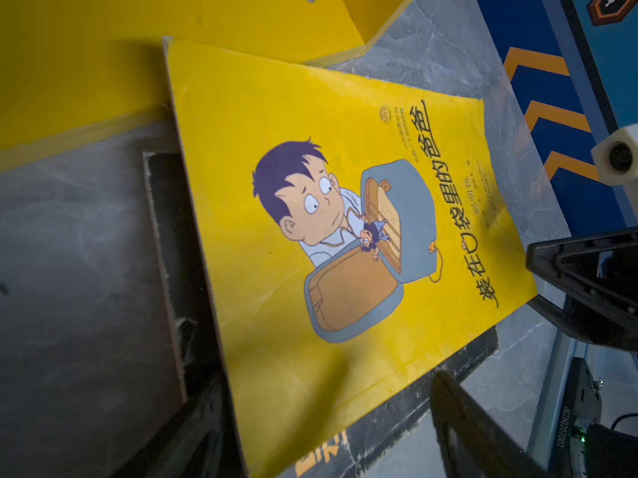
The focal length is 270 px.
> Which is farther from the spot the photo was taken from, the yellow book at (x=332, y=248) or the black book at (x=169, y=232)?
the yellow book
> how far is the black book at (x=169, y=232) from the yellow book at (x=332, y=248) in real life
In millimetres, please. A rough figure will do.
about 62 mm
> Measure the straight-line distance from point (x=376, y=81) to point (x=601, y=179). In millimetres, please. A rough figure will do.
about 195 mm
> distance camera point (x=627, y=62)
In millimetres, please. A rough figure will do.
about 319 mm
